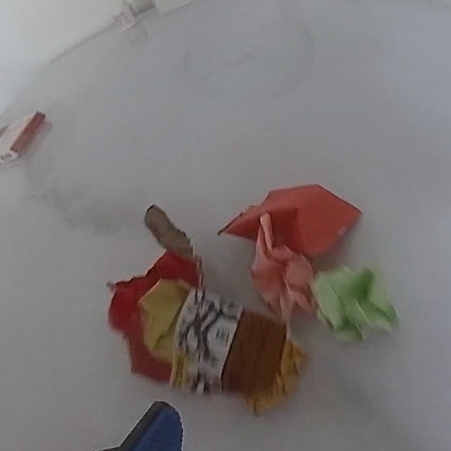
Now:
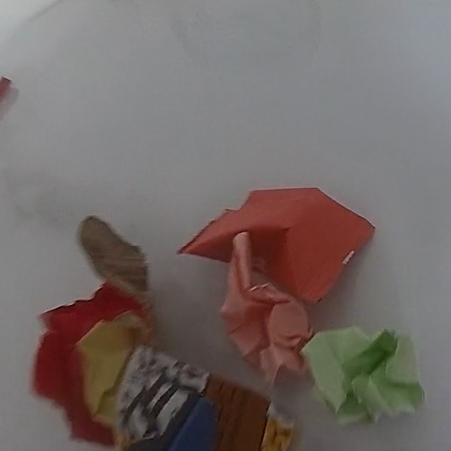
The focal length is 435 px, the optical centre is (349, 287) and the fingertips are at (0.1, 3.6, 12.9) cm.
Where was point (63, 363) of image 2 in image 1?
[128, 315]
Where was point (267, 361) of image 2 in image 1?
[284, 301]
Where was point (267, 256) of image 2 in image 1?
[283, 232]
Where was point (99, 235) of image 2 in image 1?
[158, 220]
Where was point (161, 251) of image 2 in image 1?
[202, 235]
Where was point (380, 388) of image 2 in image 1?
[366, 313]
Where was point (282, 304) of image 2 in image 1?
[295, 260]
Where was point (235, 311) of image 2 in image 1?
[261, 268]
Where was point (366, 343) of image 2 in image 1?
[354, 279]
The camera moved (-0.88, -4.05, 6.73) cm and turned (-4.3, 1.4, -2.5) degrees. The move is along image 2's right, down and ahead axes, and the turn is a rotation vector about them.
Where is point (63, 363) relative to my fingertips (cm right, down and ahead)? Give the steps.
Match in image 1: (128, 315)
Lens distortion: too large to triangulate
Depth ≈ 15.2 cm
Right of the camera ≈ -12.1 cm
Down from the camera ≈ 3.2 cm
From the fingertips = (right, down, depth) - fingertips = (-12.1, 3.2, 15.2) - (0.1, 3.6, 12.9) = (-12.2, -0.4, 2.3) cm
If I closed now, would that point be between the fingertips? no
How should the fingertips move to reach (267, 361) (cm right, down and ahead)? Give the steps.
Match in image 1: (284, 301)
Lens distortion: small
Without the rotation = (284, 301) rotated by (4.3, -1.4, 2.5) degrees = (273, 265)
Disparity in y = 265 - 361 = -96 px
Pixels from centre = 265 - 287 = -22 px
Depth = (focal length * move down - pixels from centre * move ahead) / disparity = (435 * (-4.05) - (-22) * 6.73) / (-96) = (-1761.75 - (-148.06)) / (-96) = -1613.69 / (-96) = 16.8 cm
Right of the camera = (x - centre x) * depth / focal length = (267 - 349) * 16.8 / 435 = -3.2 cm
Down from the camera = (y - centre y) * depth / focal length = (361 - 287) * 16.8 / 435 = 2.9 cm
From the fingertips = (right, down, depth) - fingertips = (-3.2, 2.9, 16.8) - (0.1, 3.6, 12.9) = (-3.3, -0.7, 3.9) cm
If I closed now, would that point be between the fingertips? no
